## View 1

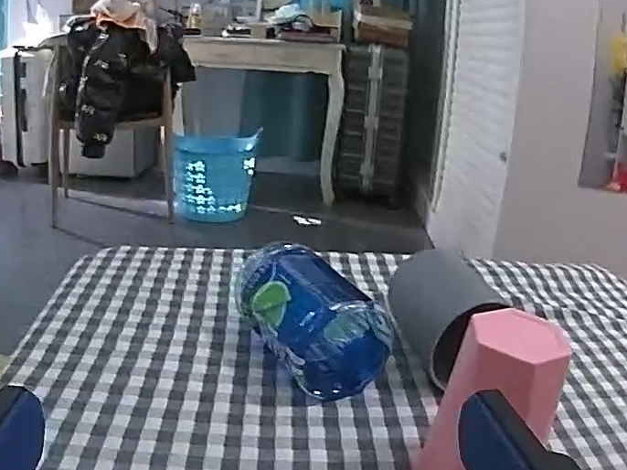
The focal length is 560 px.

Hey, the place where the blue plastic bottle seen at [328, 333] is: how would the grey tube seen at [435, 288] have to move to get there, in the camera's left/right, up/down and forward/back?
3.1 inches to the left, 0.8 inches down and 1.6 inches back.
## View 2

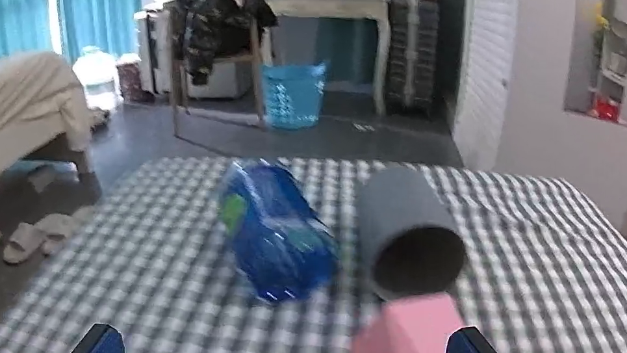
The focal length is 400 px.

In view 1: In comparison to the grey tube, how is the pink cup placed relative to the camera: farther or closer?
Closer.
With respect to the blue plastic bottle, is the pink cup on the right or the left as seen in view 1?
Right.
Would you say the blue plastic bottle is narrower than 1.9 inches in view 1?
No.
